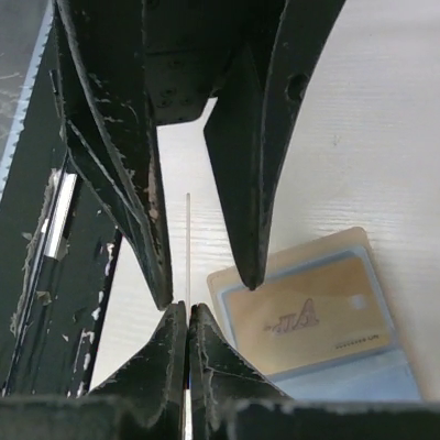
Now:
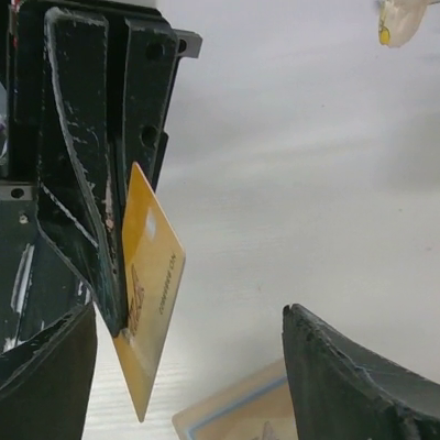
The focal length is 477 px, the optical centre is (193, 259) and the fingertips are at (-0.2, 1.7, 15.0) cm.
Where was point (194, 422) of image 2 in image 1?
[229, 286]
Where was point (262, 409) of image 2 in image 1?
[306, 285]
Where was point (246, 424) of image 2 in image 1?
[286, 297]
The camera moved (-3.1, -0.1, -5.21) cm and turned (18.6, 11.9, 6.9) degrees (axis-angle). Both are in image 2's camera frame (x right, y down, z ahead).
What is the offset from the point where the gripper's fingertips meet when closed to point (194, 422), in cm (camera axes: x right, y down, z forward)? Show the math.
Match in image 1: (229, 286)
Lens distortion: small
Corrected for the turn = (229, 286) rotated by (-18.6, -11.9, -6.9) degrees = (141, 452)
Shift in x = 141 − 194 = -53 px
Pixels from centre = 141 − 193 = -52 px
Depth = (focal length × move right − pixels from centre × move ahead) / shift = (477 × (-3.1) − (-52) × (-5.21)) / (-53) = (-1478.7 − 270.92) / (-53) = -1749.62 / (-53) = 33.0 cm
Right of the camera = (x − centre x) × depth / focal length = (194 − 193) × 33.0 / 477 = 0.1 cm
Down from the camera = (y − centre y) × depth / focal length = (422 − 259) × 33.0 / 477 = 11.3 cm
Offset = (right, down, depth) − fingertips = (0.1, 11.3, 33.0) − (-0.2, 1.7, 15.0) = (0.3, 9.6, 18.0) cm
Would the fingertips close on that exact spot? no
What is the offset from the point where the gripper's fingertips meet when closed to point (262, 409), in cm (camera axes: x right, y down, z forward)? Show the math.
Match in image 1: (306, 285)
Lens distortion: small
Corrected for the turn = (306, 285) rotated by (-18.6, -11.9, -6.9) degrees = (221, 437)
Shift in x = 221 − 262 = -41 px
Pixels from centre = 221 − 193 = 28 px
Depth = (focal length × move right − pixels from centre × move ahead) / shift = (477 × (-3.1) − 28 × (-5.21)) / (-41) = (-1478.7 − (-145.88)) / (-41) = -1332.82 / (-41) = 32.5 cm
Right of the camera = (x − centre x) × depth / focal length = (262 − 193) × 32.5 / 477 = 4.7 cm
Down from the camera = (y − centre y) × depth / focal length = (409 − 259) × 32.5 / 477 = 10.2 cm
Offset = (right, down, depth) − fingertips = (4.7, 10.2, 32.5) − (-0.2, 1.7, 15.0) = (4.9, 8.5, 17.5) cm
Would the fingertips close on that exact spot? no
